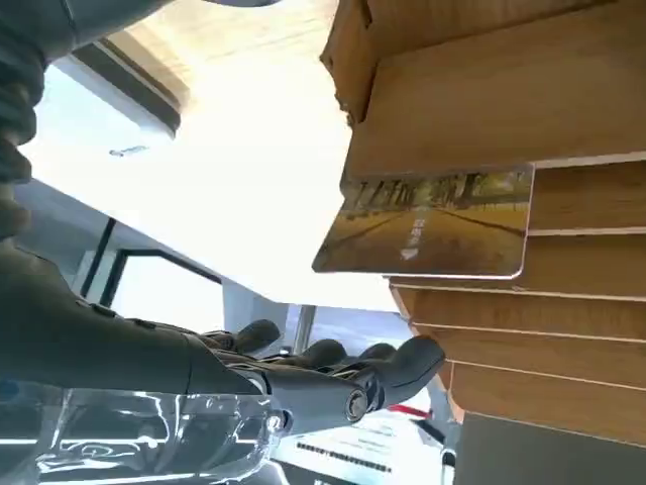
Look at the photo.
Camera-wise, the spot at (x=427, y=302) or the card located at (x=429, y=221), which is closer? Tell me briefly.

The card located at (x=429, y=221) is closer.

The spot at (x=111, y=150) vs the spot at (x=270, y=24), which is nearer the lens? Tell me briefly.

The spot at (x=270, y=24) is in front.

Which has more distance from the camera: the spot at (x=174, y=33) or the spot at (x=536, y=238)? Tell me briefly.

I think the spot at (x=174, y=33).

